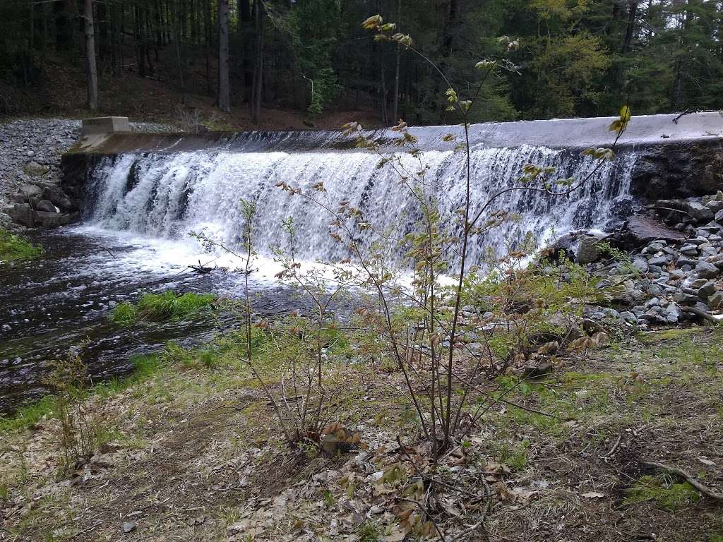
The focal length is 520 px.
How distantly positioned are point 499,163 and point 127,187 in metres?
10.2

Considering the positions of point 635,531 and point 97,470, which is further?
point 97,470

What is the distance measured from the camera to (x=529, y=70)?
23.8 m

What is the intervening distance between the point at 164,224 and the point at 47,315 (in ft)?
19.2

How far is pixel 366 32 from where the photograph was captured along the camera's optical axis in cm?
2455

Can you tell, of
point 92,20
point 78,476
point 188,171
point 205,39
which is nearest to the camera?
point 78,476

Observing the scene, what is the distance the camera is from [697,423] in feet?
8.24

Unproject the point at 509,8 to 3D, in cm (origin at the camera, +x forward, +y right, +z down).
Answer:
(2481, 701, -1243)

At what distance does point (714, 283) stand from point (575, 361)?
210 centimetres

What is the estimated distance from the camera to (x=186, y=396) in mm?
4582

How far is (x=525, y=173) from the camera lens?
2.29 metres

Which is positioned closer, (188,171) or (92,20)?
(188,171)

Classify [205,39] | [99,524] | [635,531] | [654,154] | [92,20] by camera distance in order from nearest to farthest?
[635,531], [99,524], [654,154], [92,20], [205,39]

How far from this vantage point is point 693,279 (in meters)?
5.11

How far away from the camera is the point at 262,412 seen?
12.5 feet

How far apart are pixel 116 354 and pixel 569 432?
16.8 ft

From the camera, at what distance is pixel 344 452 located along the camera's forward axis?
2939 mm

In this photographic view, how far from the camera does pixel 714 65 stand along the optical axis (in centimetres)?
2052

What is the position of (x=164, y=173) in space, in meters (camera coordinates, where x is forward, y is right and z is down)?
(13.73, -5.18, -2.55)

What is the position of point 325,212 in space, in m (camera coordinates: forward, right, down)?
(10.27, -0.71, -1.14)

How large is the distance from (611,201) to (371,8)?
19306 mm

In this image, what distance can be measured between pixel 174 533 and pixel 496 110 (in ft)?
69.4

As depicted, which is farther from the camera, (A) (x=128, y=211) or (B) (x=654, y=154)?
(A) (x=128, y=211)
